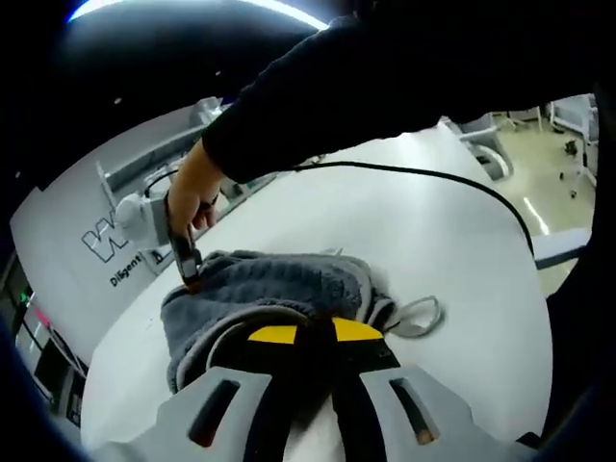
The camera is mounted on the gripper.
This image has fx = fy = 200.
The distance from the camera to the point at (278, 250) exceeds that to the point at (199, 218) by 6cm.
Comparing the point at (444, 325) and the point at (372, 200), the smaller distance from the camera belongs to the point at (444, 325).
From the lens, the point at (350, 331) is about 9cm away.
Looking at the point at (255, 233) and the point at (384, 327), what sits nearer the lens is the point at (384, 327).
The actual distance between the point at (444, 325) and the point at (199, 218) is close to 30cm.
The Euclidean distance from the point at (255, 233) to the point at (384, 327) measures 41cm.
